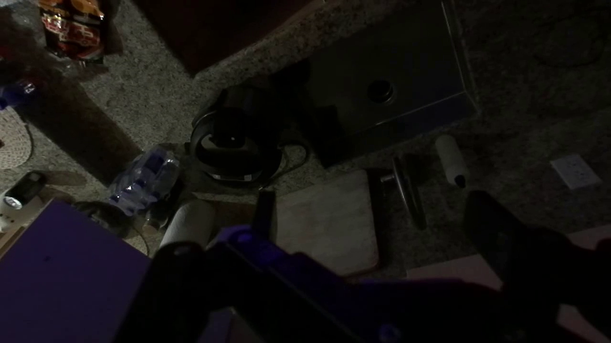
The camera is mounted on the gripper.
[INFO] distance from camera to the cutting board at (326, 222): 1129 millimetres
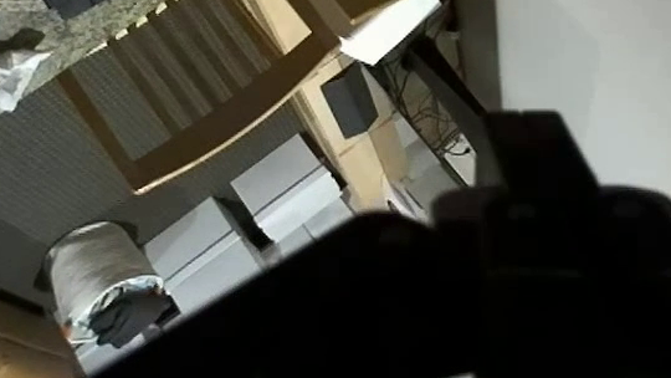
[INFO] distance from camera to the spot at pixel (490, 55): 3043 millimetres
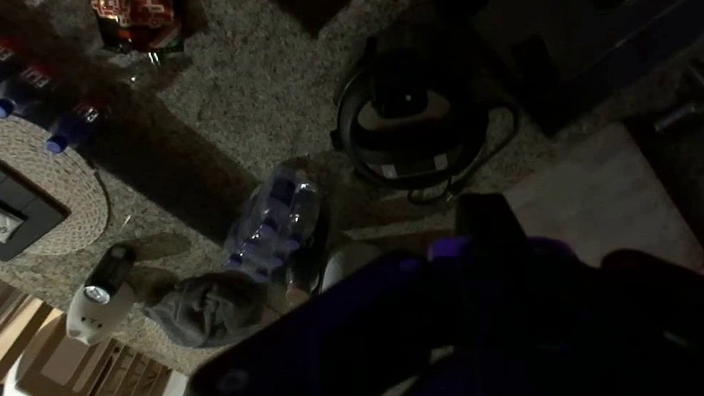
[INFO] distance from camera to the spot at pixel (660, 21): 1012 millimetres
